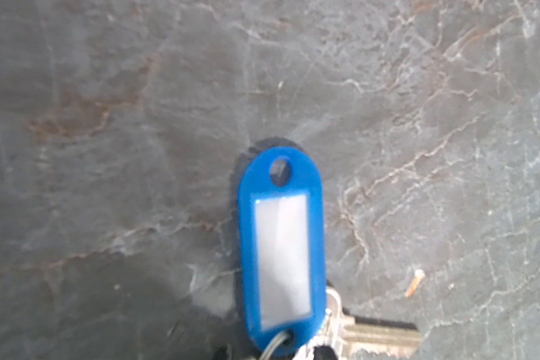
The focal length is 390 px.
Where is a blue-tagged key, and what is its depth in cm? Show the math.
Location: (282, 186)
Edges: (277, 147), (287, 353)
Apparent span = sqrt((287 - 277)^2 + (353 - 147)^2) = 206 px
True span ≈ 4.9 cm
Distance = focal length * true span / apparent span = 390 * 4.9 / 206 = 9.3 cm
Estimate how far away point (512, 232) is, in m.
0.136
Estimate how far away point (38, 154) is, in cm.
7.7
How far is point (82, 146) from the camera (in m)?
0.080
